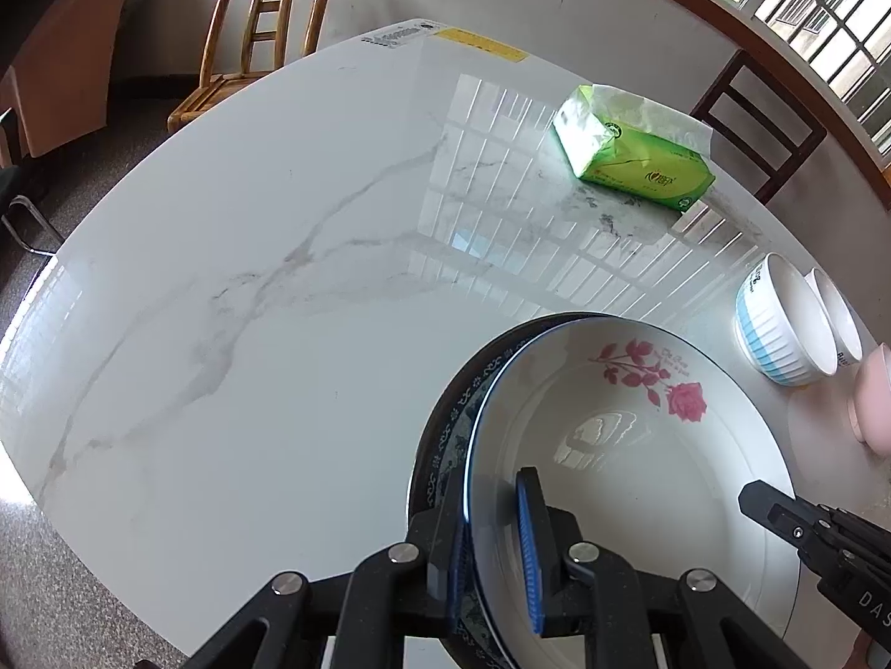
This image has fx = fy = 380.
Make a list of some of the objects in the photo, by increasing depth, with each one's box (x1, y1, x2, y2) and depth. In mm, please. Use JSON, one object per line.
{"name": "white and blue bowl", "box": [734, 253, 838, 387], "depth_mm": 217}
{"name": "green tissue pack", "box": [554, 85, 715, 212], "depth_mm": 250}

